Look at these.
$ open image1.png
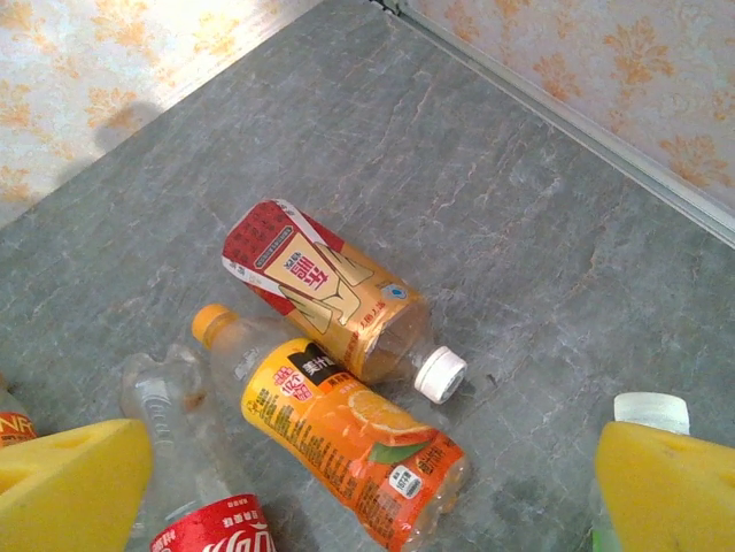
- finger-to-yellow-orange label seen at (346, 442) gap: 15 centimetres
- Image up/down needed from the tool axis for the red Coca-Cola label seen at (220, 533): Down
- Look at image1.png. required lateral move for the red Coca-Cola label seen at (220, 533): Left
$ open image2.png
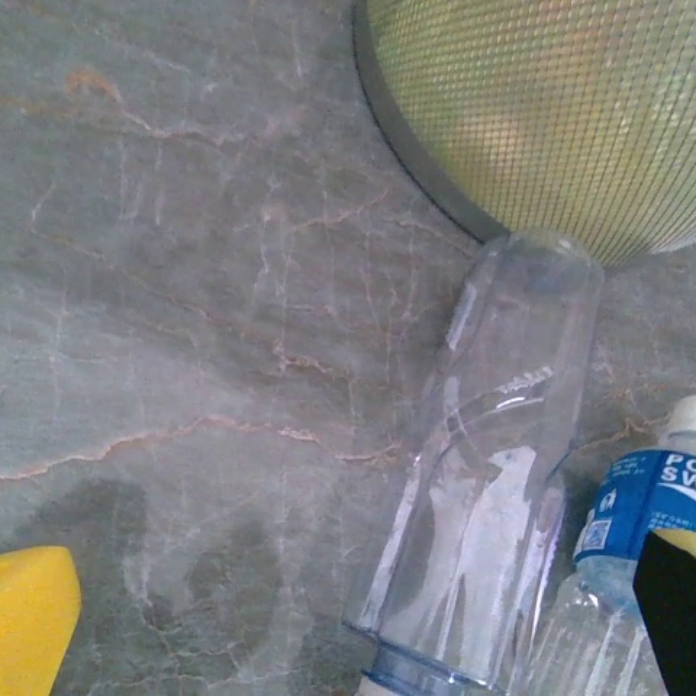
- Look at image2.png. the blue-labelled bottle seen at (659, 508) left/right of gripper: Right
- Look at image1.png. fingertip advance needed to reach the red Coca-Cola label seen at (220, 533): 8 centimetres
